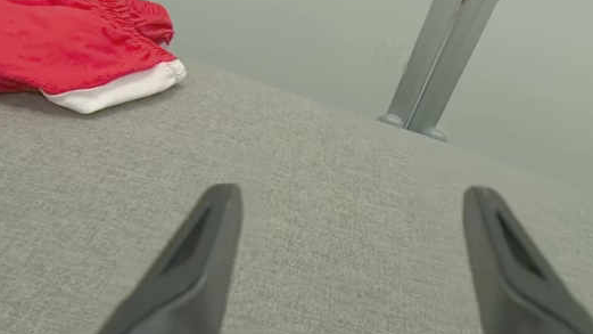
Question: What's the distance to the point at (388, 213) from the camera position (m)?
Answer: 0.325 m.

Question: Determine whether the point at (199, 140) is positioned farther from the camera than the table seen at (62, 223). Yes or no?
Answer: Yes.

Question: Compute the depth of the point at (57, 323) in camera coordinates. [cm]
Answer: 21.4 cm.

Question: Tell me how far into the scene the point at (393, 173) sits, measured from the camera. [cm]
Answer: 37.0 cm.

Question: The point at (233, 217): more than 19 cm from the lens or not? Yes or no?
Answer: No.

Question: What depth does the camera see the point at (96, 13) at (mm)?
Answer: 377 mm.

